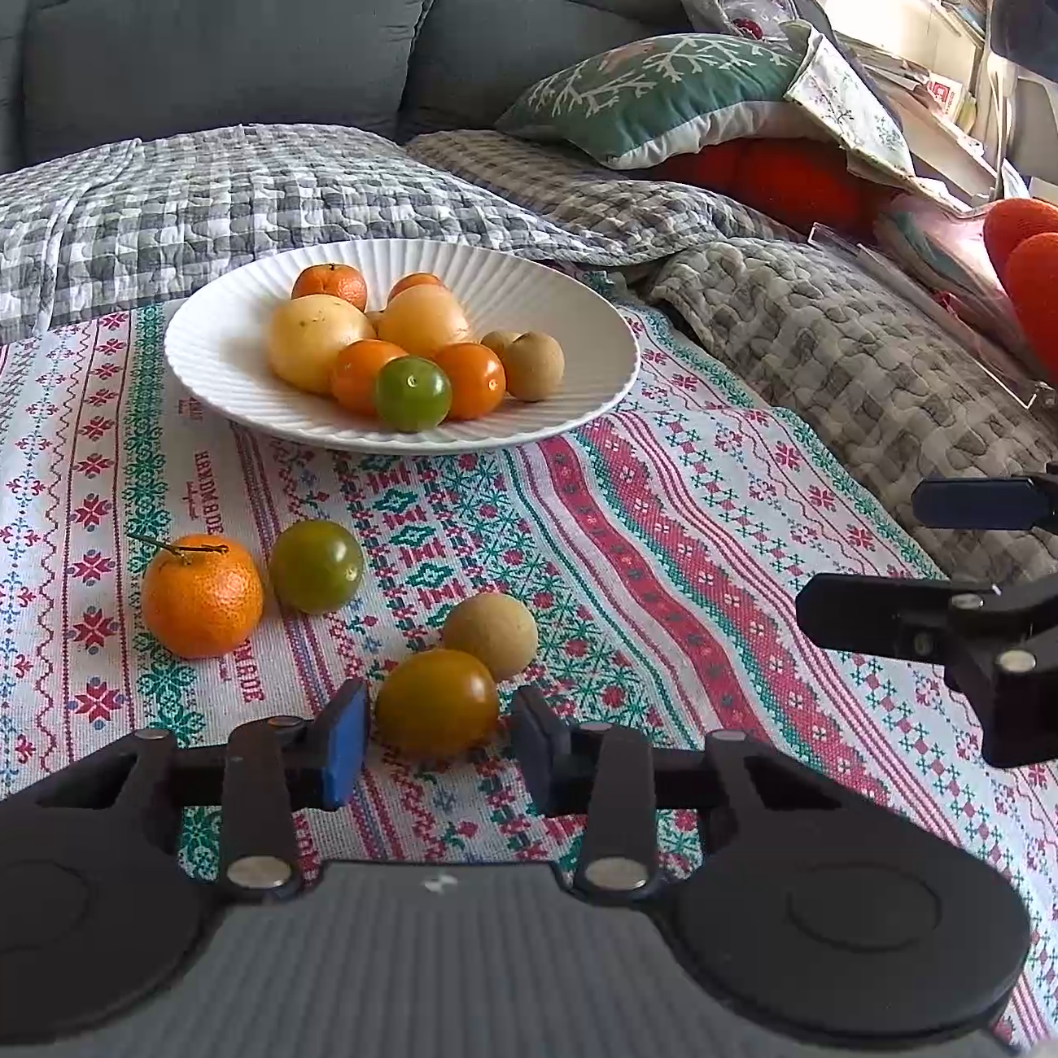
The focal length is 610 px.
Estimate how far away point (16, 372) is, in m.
0.27
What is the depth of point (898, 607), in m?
0.10
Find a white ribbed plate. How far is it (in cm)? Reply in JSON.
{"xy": [215, 351], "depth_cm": 24.3}
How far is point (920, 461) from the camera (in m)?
0.25
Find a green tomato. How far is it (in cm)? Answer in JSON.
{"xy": [414, 395], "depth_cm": 20.0}
